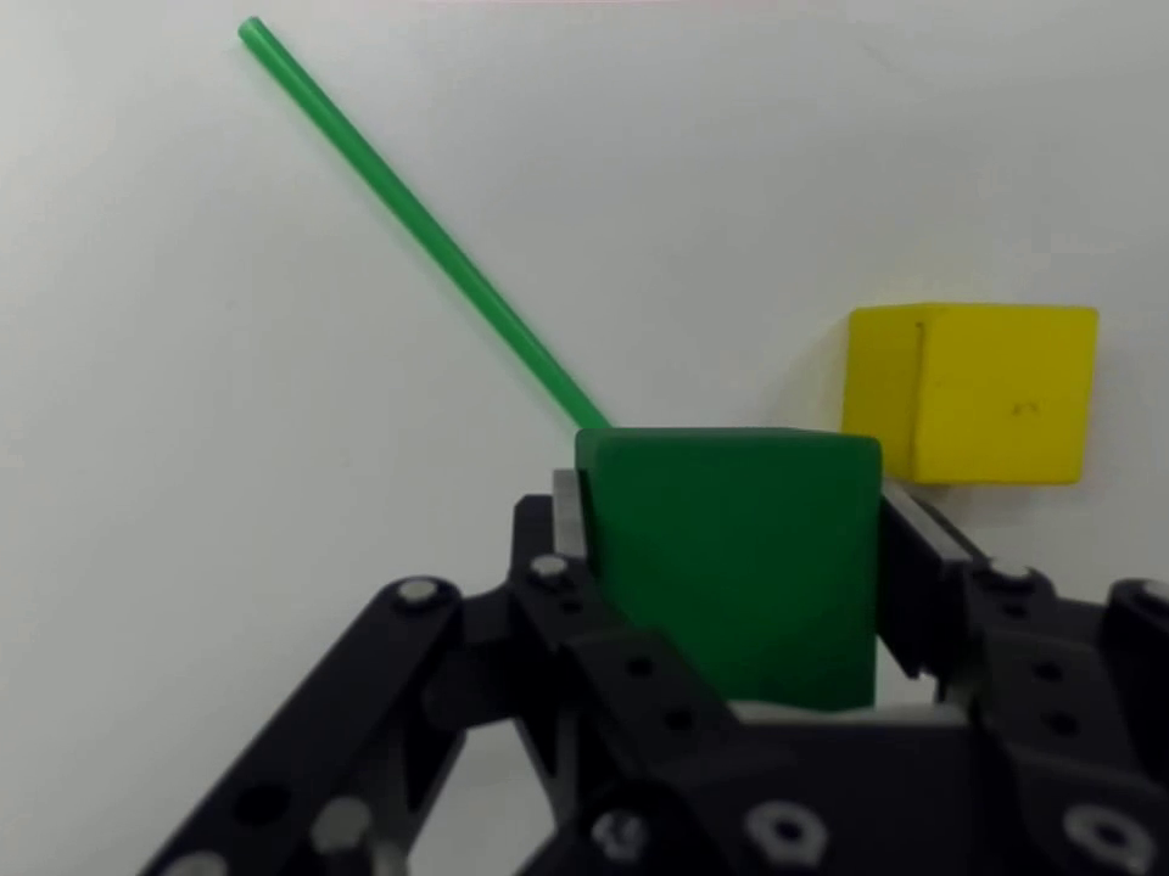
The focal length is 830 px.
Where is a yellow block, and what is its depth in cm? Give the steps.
Pixel: (967, 372)
Edge pixels: (966, 481), (972, 304)
Size in pixels = sqrt((972 - 966)^2 + (481 - 304)^2) = 177 px
True size: about 4.8 cm
Depth = focal length * true size / size in pixels = 830 * 4.8 / 177 = 22.5 cm
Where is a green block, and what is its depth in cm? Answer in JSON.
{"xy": [734, 509], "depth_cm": 14.9}
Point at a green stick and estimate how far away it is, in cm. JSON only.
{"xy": [263, 44], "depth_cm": 24.7}
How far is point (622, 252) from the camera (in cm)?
26.5
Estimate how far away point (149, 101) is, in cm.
25.1
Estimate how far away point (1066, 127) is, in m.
0.271
